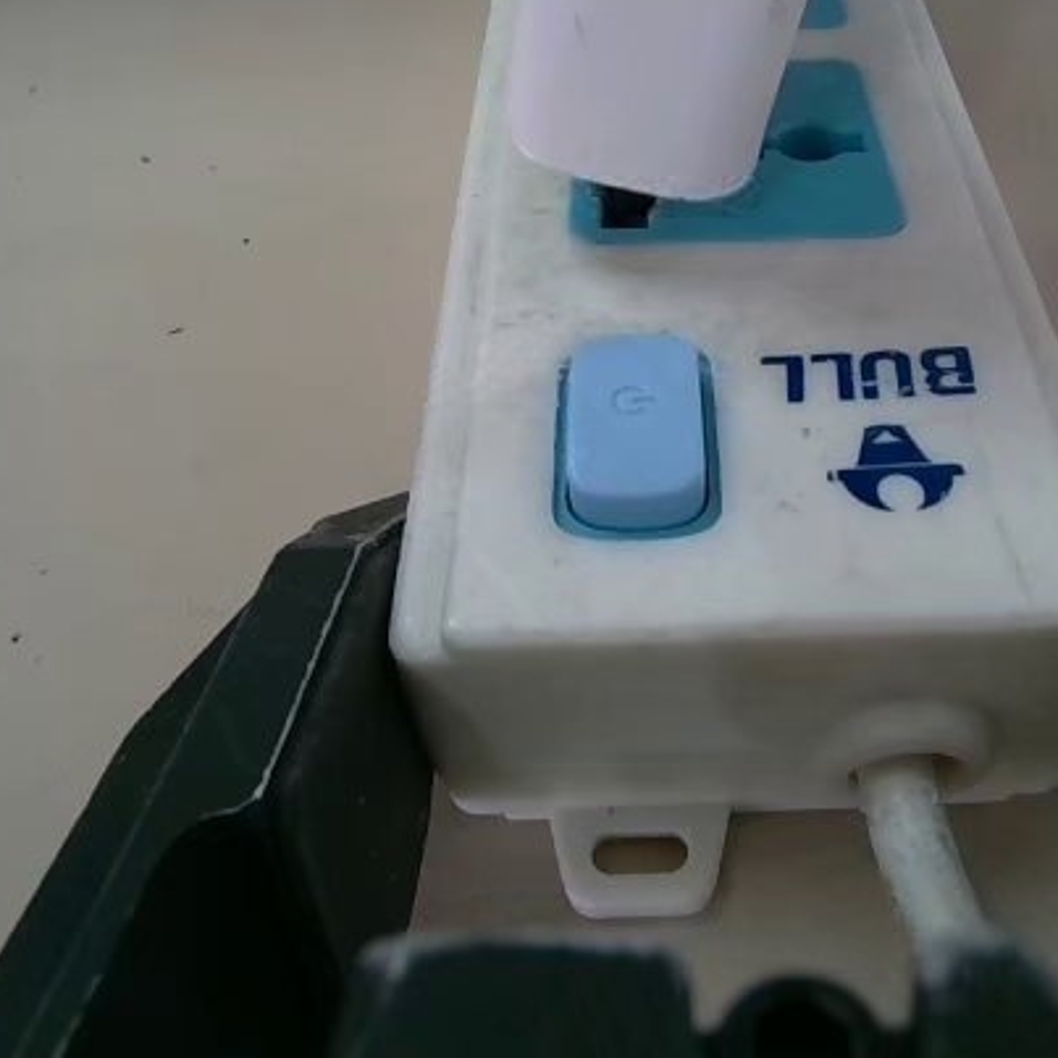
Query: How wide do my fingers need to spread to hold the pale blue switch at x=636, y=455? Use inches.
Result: Looks like 0.4 in.
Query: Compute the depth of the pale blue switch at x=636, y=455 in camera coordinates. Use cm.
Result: I'd say 7.7 cm.
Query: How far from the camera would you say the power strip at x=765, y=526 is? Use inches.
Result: About 3.0 in.
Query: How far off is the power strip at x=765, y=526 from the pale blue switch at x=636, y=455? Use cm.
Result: Roughly 1.1 cm.
